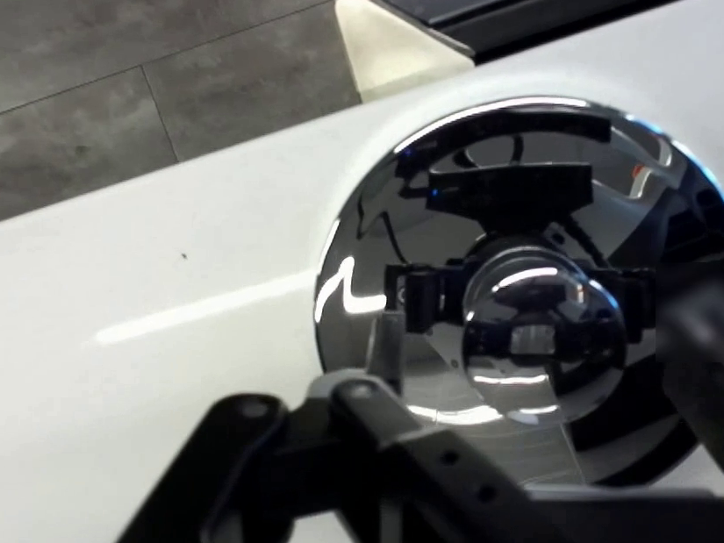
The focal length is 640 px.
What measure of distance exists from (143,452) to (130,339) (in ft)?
0.135

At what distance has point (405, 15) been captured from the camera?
23.1cm

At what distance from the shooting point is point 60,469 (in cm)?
23.7

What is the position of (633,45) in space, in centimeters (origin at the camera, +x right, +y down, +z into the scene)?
(7.9, -6.6, 18.3)

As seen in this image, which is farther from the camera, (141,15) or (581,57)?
(141,15)

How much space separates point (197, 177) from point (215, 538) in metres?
0.142

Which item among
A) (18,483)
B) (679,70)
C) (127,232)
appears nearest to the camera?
(679,70)

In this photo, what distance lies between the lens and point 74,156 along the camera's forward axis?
1085mm

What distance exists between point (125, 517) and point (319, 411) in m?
0.153

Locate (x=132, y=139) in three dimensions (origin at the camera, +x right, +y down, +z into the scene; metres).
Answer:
(-0.363, -0.211, 1.065)

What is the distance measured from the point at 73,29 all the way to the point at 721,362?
3.681 feet

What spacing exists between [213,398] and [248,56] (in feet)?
2.893

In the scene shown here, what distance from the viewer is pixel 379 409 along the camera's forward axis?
114 mm

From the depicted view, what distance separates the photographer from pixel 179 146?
41.60 inches

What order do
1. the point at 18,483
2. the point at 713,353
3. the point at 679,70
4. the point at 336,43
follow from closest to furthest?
the point at 713,353
the point at 679,70
the point at 18,483
the point at 336,43

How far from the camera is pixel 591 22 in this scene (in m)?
0.222

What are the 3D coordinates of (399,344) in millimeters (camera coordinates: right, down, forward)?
(8, 16, 142)

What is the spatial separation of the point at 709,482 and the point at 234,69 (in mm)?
954

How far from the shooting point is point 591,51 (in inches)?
7.27

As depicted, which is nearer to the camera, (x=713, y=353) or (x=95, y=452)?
(x=713, y=353)

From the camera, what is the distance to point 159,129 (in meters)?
1.055

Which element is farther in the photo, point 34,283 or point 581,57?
point 34,283

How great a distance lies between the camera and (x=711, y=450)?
134mm
